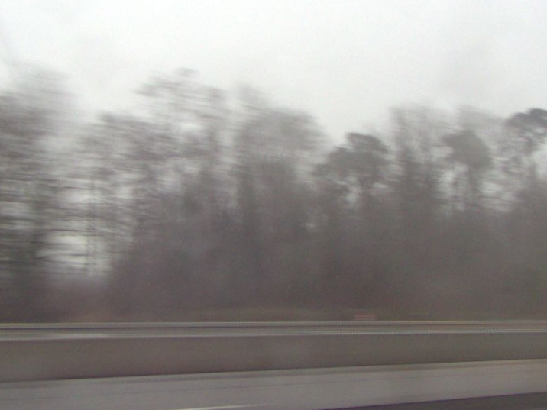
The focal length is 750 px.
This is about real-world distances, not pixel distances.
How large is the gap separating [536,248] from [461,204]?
13625 millimetres

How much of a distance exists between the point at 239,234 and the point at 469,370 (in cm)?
4952

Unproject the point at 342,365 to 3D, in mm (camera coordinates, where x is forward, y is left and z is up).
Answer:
(4118, -373, -841)

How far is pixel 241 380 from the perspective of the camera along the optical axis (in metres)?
3.77

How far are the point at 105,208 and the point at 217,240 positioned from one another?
101 ft

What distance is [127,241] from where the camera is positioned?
3570 cm

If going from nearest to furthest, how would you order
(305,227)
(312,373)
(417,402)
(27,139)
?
(312,373) → (417,402) → (27,139) → (305,227)

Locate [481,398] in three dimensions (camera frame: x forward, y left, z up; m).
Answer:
(5.08, -1.36, -1.23)

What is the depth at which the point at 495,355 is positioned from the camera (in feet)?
16.1

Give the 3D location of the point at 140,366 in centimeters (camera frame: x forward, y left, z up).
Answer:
(335, 61, -71)

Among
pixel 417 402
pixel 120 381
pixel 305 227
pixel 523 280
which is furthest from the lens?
pixel 305 227

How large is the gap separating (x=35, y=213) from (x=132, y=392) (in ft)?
112

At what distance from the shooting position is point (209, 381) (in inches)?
145

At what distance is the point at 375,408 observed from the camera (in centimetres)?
511

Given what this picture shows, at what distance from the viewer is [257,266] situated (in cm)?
6989

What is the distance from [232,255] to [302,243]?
12740mm

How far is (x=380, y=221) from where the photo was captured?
60.8 meters

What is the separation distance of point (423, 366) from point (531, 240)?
58681 millimetres

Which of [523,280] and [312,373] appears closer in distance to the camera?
[312,373]

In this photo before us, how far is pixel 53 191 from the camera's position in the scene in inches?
1353

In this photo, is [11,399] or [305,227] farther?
[305,227]

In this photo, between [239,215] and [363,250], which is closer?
[239,215]

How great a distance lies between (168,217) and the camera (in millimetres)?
67446
